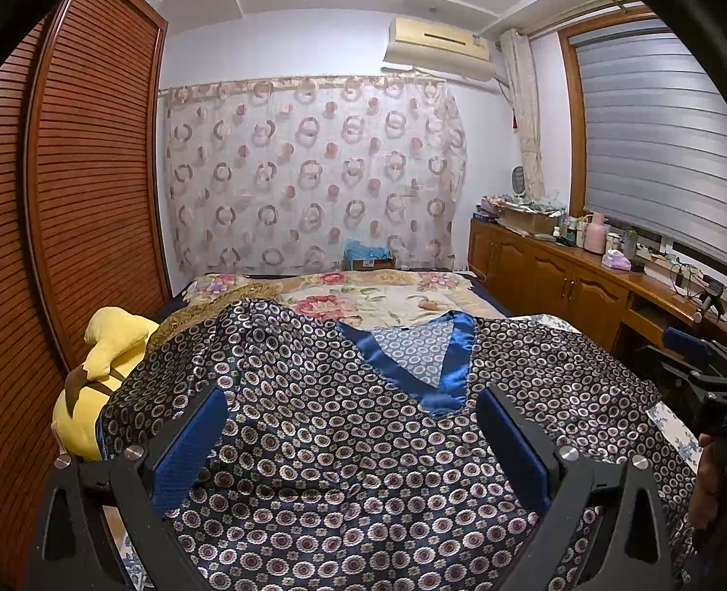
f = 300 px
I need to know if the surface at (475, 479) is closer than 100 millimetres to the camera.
No

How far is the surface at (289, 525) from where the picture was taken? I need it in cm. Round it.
About 18 centimetres

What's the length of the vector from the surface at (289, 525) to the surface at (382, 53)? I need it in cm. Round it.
About 256 centimetres

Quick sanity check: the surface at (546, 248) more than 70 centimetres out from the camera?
Yes

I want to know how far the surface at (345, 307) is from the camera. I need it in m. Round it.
About 1.22 metres

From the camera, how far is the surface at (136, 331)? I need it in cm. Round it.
About 50 centimetres

